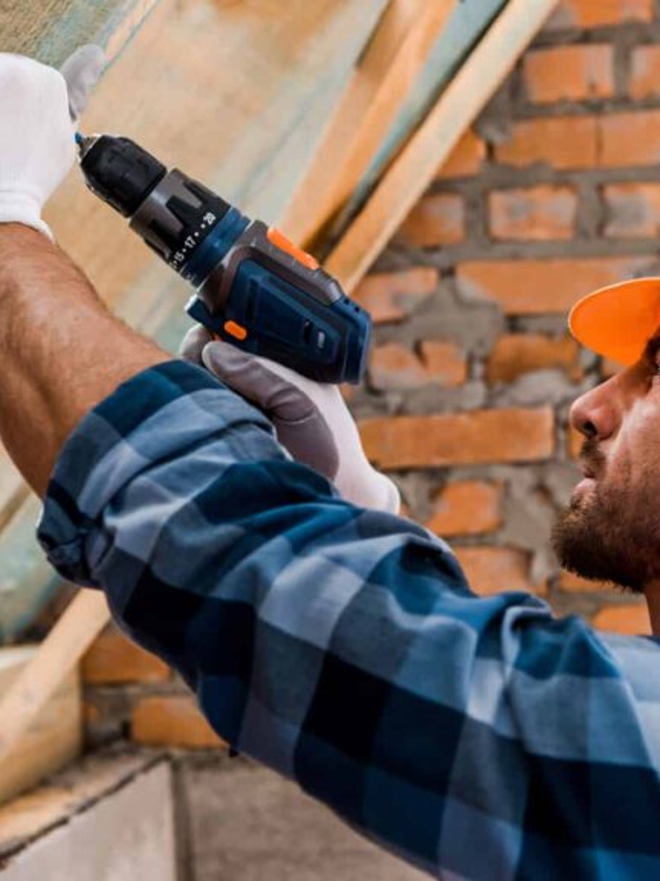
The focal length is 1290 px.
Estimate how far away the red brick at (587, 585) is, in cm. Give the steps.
Edge pixels: (560, 574), (619, 591)
Real size ≈ 9.0 cm
Apparent size = sqrt((619 - 560)^2 + (591 - 574)^2) = 61 px
Distance from the camera = focal length * real size / apparent size = 1290 * 9.0 / 61 = 190.3 cm
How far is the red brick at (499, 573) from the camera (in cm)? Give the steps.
Edge pixels: (455, 552), (544, 590)
Real size ≈ 14.4 cm
Apparent size = sqrt((544 - 455)^2 + (590 - 552)^2) = 97 px
Distance from the camera = focal length * real size / apparent size = 1290 * 14.4 / 97 = 191.5 cm
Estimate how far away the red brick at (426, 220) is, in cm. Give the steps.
Edge pixels: (397, 232), (464, 232)
Real size ≈ 10.0 cm
Apparent size = 464 - 397 = 67 px
Distance from the camera = focal length * real size / apparent size = 1290 * 10.0 / 67 = 192.5 cm
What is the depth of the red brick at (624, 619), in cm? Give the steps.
Edge pixels: (591, 620), (649, 620)
Real size ≈ 8.4 cm
Apparent size = 649 - 591 = 58 px
Distance from the camera = focal length * real size / apparent size = 1290 * 8.4 / 58 = 186.8 cm
